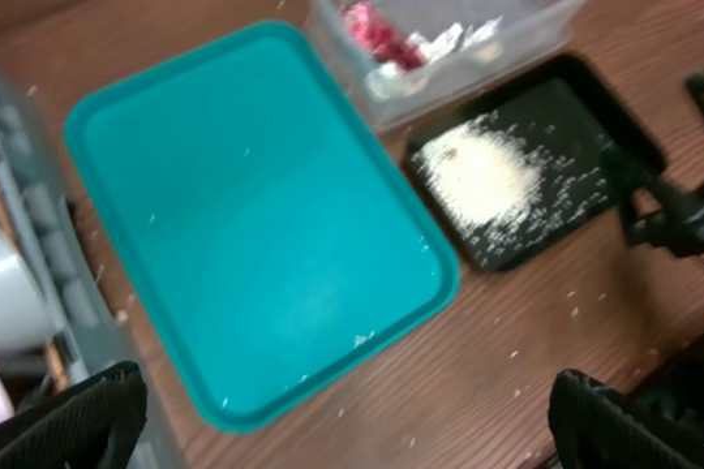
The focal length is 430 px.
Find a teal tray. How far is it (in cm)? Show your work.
Pixel: (286, 252)
Edge pixels: (133, 282), (384, 152)
Apparent size = sqrt((384 - 133)^2 + (282 - 152)^2) = 283 px
Physical size: about 30.5 cm
Depth = focal length * physical size / apparent size = 430 * 30.5 / 283 = 46.3 cm
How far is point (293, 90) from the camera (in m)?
0.519
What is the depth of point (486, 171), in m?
0.508
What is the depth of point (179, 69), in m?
0.508
